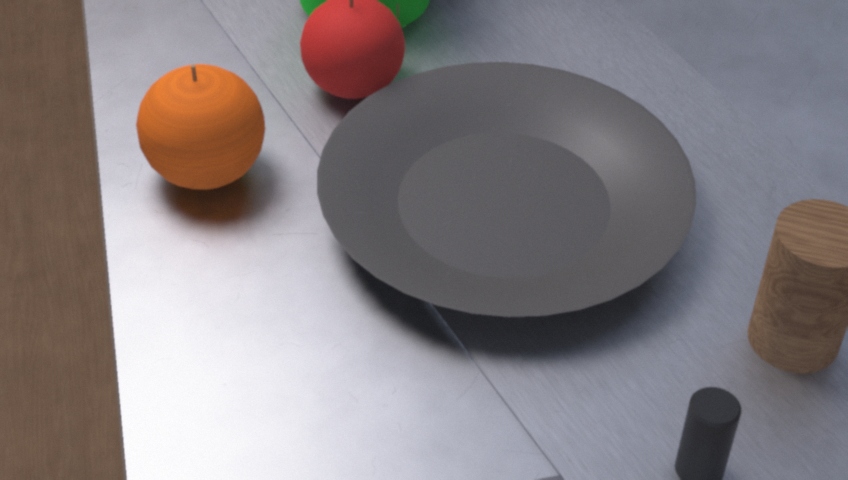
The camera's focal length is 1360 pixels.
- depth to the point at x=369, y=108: 32.3 inches
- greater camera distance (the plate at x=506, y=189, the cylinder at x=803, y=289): the plate
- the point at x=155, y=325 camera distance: 28.5 inches
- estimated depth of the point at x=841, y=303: 26.3 inches
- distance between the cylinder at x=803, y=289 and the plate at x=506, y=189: 7.8 inches
